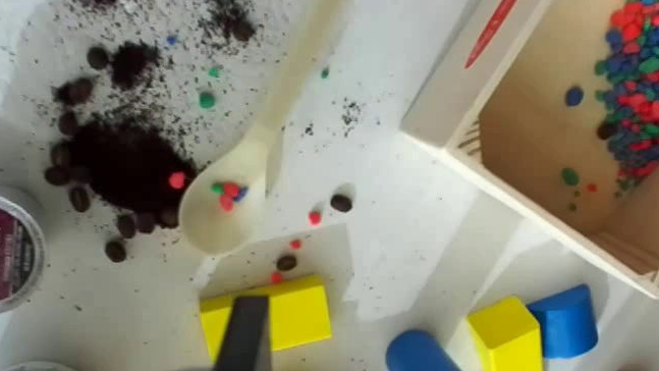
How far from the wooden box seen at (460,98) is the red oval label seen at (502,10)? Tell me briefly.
Best guess: 4.4cm.
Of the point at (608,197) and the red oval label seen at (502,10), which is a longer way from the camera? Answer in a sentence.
The point at (608,197) is further away.
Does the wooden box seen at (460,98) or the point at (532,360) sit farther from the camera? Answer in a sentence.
The point at (532,360) is the farther one.
